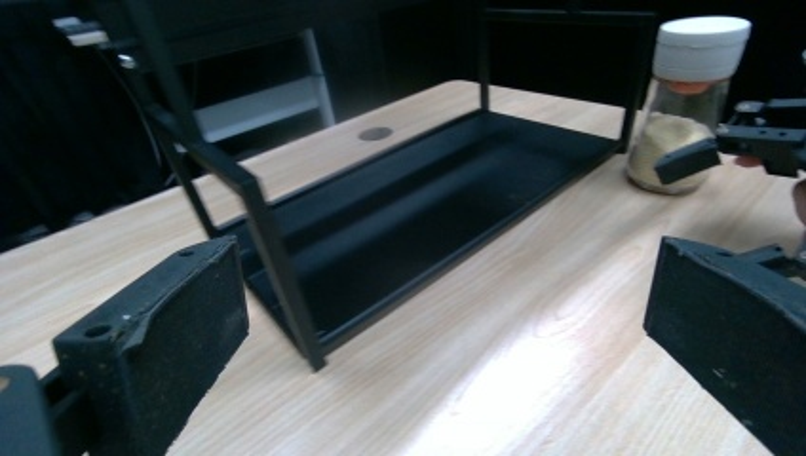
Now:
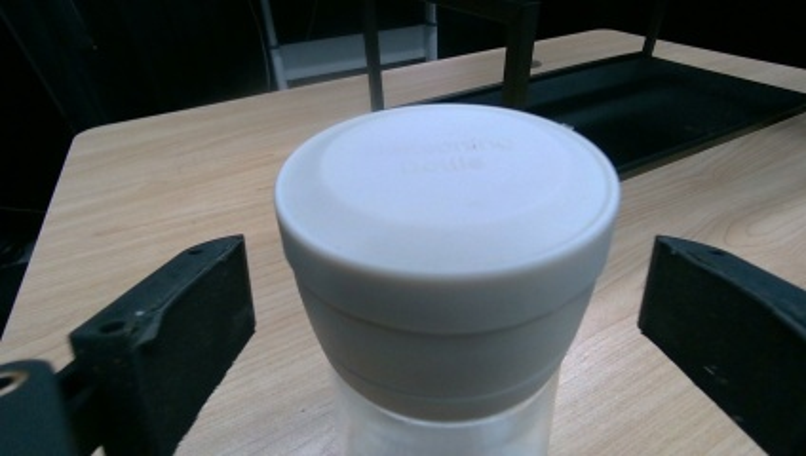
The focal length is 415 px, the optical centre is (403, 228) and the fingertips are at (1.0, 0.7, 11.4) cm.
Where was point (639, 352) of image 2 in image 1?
out of view
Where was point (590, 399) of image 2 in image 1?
out of view
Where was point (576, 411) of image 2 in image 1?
out of view
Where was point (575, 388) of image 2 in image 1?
out of view
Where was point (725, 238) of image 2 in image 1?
[535, 326]
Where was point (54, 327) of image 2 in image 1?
out of view
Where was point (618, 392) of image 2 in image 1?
out of view
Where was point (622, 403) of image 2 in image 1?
out of view
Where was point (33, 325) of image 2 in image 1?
out of view
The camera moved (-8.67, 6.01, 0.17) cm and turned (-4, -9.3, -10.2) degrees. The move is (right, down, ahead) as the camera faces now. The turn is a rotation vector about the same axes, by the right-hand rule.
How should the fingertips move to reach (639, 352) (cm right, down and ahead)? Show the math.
Match in image 1: out of view, so can't triangulate
Depth ≈ 20.4 cm
Right of the camera ≈ 11.8 cm
Down from the camera ≈ 6.2 cm
From the fingertips = (right, down, depth) − fingertips = (11.8, 6.2, 20.4) − (1.0, 0.7, 11.4) = (10.8, 5.5, 9.0) cm
Would the fingertips close on that exact spot? no
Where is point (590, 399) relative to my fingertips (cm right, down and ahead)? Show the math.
Match in image 1: out of view, so can't triangulate
Depth ≈ 18.6 cm
Right of the camera ≈ 8.5 cm
Down from the camera ≈ 7.8 cm
From the fingertips = (right, down, depth) − fingertips = (8.5, 7.8, 18.6) − (1.0, 0.7, 11.4) = (7.5, 7.1, 7.2) cm
Would the fingertips close on that exact spot? no
